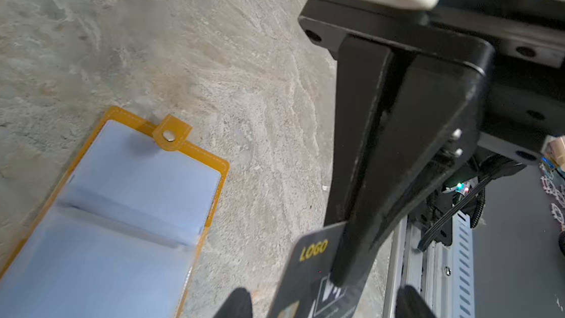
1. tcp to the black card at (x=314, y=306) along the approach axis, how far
12 mm or so.
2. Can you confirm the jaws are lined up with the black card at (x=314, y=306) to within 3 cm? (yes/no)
Yes.
